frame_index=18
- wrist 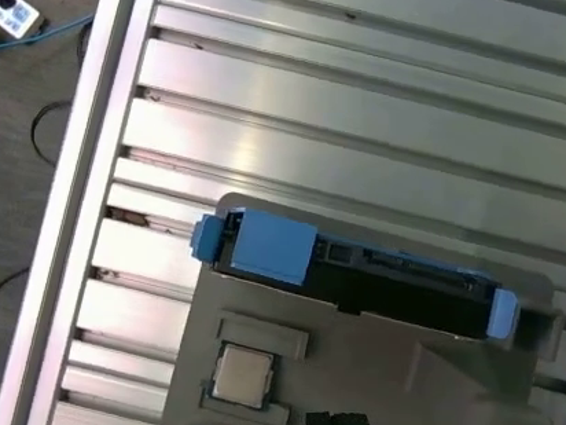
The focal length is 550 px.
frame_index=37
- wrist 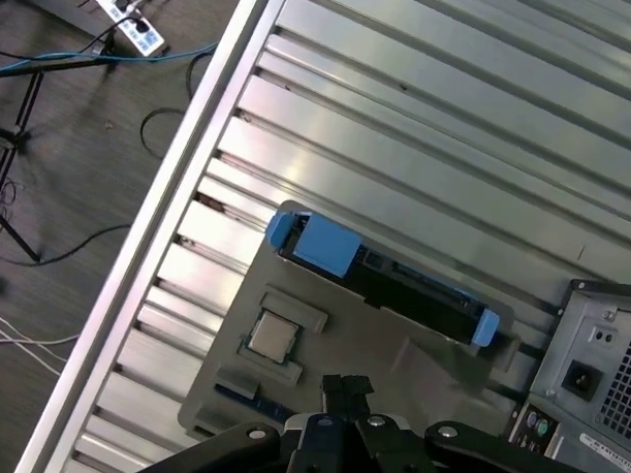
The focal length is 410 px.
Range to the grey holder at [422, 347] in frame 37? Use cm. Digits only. 33.7
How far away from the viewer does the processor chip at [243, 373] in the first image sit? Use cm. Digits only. 32.5
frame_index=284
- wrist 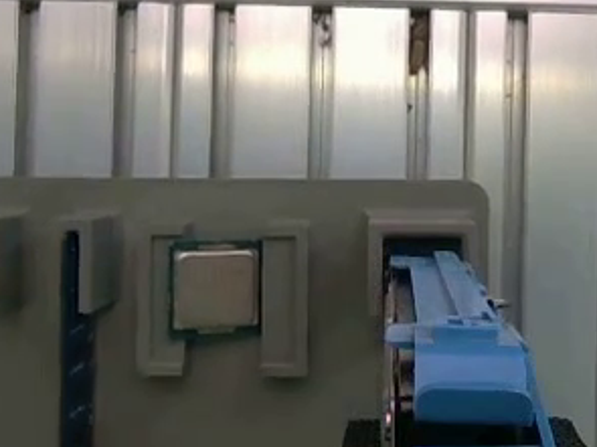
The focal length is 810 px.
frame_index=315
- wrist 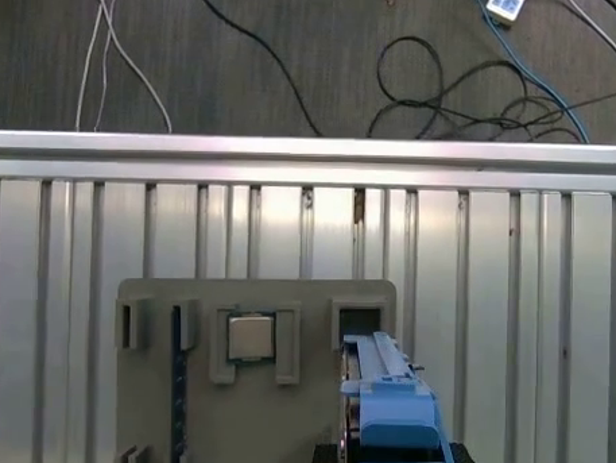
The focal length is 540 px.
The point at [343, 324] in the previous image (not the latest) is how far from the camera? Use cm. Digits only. 32.1
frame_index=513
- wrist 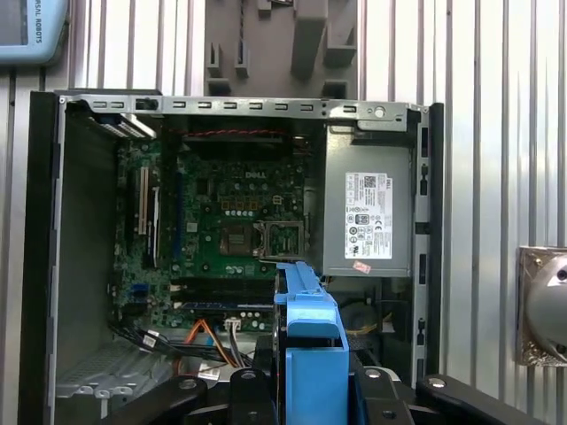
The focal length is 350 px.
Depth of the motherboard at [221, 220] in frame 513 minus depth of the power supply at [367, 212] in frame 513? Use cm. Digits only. 13.8
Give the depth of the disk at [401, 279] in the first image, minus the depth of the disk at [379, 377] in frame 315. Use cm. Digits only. 4.3
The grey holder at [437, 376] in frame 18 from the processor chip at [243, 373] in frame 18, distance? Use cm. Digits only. 12.0
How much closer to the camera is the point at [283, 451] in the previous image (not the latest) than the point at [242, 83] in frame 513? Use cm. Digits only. 8.1
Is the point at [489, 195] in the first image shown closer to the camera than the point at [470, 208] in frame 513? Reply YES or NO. YES
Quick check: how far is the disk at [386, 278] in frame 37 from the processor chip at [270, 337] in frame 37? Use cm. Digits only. 16.4
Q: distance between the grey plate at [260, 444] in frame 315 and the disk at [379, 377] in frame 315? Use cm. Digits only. 27.6
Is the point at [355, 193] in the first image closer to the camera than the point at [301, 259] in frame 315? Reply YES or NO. YES
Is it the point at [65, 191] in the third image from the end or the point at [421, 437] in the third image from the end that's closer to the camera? point at [421, 437] in the third image from the end
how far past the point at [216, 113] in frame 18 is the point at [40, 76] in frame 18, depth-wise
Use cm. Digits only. 86.8
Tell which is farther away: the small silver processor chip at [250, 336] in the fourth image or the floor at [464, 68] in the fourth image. floor
